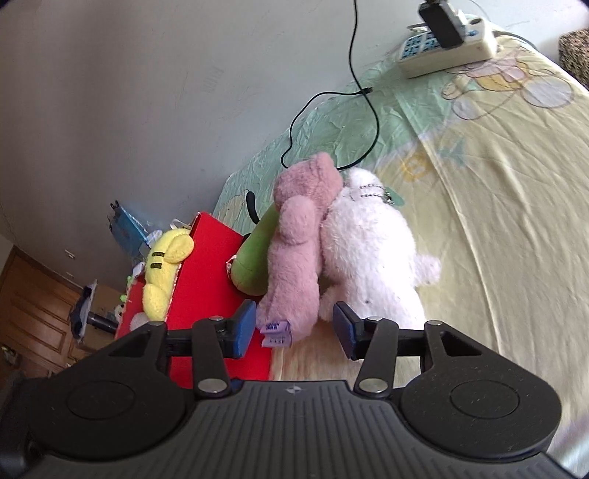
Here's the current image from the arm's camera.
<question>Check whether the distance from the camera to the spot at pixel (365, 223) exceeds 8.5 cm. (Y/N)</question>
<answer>Y</answer>
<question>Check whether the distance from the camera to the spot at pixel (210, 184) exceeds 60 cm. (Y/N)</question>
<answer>Y</answer>
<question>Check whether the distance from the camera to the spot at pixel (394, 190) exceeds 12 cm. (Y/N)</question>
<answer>Y</answer>
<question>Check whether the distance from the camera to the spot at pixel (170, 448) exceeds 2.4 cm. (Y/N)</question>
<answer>Y</answer>
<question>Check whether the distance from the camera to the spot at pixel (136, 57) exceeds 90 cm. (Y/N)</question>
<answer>N</answer>
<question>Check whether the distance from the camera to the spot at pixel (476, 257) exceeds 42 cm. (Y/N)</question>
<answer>N</answer>
